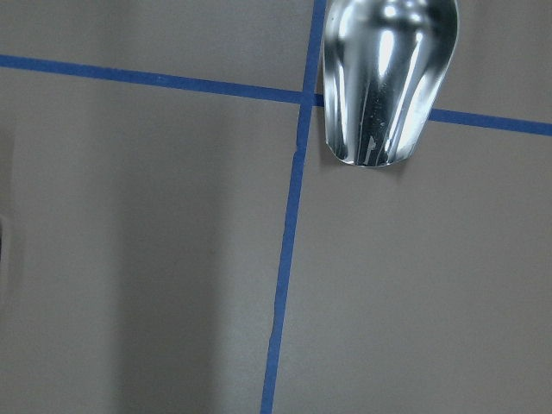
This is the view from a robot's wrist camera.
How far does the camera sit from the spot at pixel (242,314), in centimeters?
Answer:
34.1 cm
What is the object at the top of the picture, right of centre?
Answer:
A shiny, tapered metal object, possibly a scoop
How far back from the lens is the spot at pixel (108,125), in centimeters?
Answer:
33.1 cm
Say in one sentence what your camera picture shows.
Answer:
The picture shows a reflective metal object on a grey surface crossed by blue lines.
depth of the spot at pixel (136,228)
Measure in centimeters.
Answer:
33.6 cm
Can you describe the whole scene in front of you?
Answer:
I'm looking at a plain grey surface marked with thin blue lines that cross near the top. A shiny, tapered silver metal object sits by the crossing and is cut off by the top edge of the view. Most of the rest of the surface is empty, apart from a sliver of something at the left edge that I can't identify.
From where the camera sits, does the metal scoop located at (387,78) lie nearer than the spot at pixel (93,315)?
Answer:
yes
